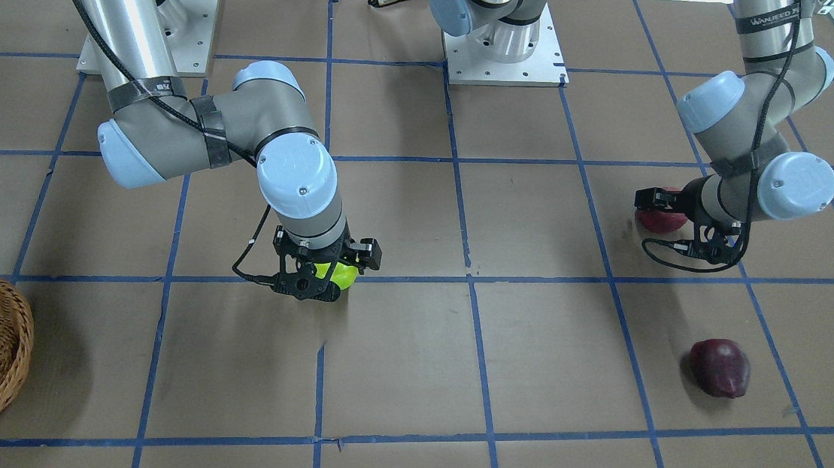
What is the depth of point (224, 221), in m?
0.901
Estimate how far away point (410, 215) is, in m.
0.915
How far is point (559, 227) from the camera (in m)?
0.922
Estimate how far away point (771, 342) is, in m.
0.837
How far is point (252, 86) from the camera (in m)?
0.581
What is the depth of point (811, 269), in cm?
90.3
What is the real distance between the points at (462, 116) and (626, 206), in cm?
34.4
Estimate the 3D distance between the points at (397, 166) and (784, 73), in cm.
57.1
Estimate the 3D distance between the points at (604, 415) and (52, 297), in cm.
85.7
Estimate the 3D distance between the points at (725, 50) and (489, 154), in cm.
63.3
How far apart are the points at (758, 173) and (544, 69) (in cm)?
54.0
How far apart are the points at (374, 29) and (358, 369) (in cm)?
72.4
